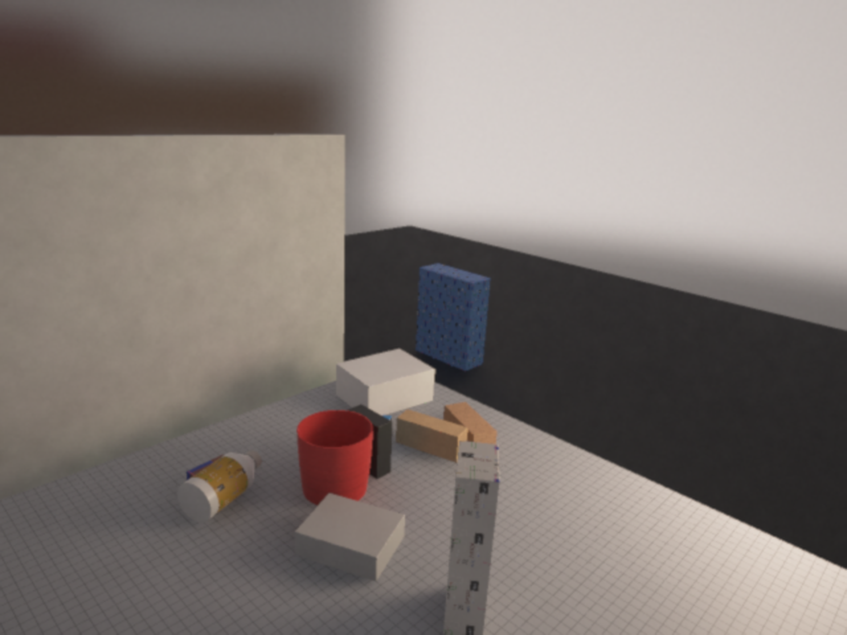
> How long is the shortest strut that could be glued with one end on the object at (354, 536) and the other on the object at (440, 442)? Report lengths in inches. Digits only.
8
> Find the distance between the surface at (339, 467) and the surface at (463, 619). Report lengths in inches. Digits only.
11
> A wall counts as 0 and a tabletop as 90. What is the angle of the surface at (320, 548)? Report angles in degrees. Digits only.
1
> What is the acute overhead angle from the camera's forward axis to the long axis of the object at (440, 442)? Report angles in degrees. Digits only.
62
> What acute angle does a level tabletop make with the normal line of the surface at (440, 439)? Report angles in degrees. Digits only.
1
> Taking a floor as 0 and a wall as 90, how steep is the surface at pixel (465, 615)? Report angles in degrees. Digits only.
90
